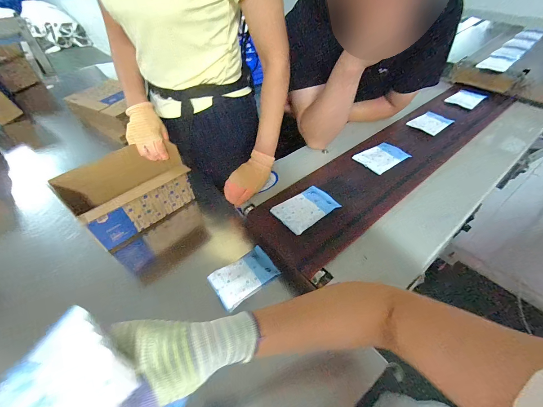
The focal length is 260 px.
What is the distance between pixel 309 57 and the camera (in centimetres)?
67.5

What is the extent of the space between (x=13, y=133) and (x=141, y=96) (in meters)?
0.848

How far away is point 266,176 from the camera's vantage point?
63.3cm

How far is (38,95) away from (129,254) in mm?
1361

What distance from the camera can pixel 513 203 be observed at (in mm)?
1134

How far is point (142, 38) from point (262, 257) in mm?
507

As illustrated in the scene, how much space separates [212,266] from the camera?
2.506 ft

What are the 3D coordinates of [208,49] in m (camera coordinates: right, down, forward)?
(-0.132, -0.322, 0.536)

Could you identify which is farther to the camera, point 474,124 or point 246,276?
point 474,124

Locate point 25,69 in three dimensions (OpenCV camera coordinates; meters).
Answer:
(-1.232, -0.672, 1.285)

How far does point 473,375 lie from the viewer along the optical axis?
218mm

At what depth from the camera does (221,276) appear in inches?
20.78

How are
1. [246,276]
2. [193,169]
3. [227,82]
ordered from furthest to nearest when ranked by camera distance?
1. [193,169]
2. [227,82]
3. [246,276]

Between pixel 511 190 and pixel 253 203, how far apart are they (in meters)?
1.194

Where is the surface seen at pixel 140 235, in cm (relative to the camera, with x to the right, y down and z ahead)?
(-32.3, 7.8, 63.3)

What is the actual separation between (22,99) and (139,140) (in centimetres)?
126.3

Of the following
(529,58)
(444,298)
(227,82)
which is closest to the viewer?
(227,82)

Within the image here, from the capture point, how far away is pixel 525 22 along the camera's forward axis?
92.2cm

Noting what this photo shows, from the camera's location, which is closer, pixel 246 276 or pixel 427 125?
pixel 246 276

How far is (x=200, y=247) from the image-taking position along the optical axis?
74.7cm

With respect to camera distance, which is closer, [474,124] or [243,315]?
[243,315]

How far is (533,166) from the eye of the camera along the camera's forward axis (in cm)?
96.6

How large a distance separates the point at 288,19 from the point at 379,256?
2.037 feet
